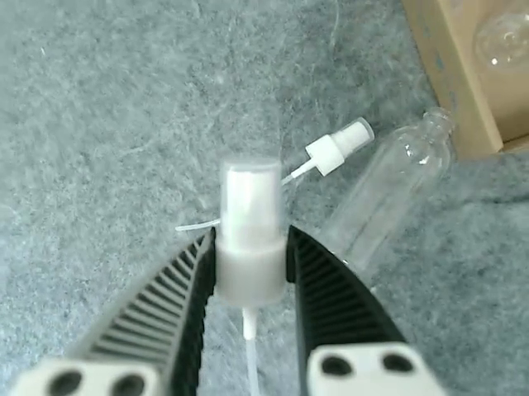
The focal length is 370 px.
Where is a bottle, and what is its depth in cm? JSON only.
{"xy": [414, 156], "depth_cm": 24.0}
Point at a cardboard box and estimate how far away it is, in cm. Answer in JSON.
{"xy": [482, 103], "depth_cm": 19.4}
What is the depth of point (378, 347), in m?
0.080
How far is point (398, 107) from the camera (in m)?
0.242
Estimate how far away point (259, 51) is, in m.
0.256
